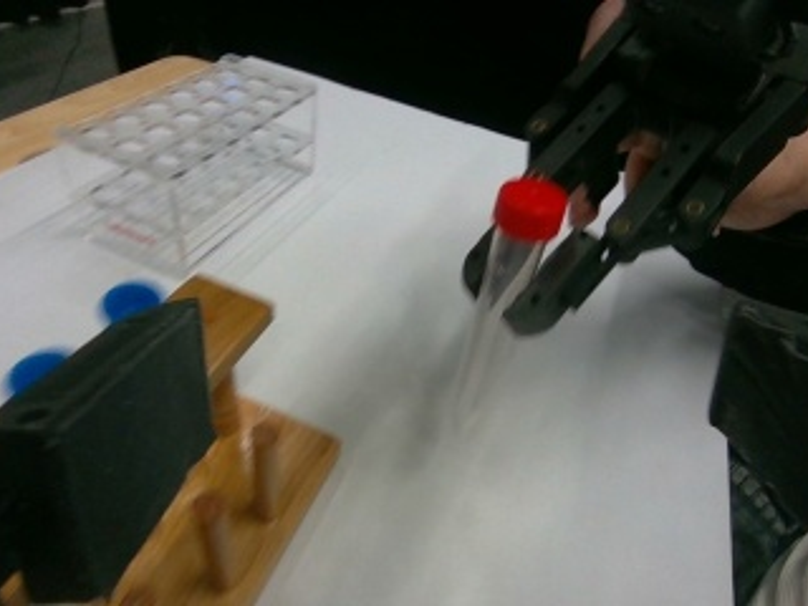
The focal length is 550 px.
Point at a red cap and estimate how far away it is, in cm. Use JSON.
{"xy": [528, 208], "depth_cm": 15.9}
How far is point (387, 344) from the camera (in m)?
0.32
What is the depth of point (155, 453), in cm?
7.3
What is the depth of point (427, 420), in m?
0.28
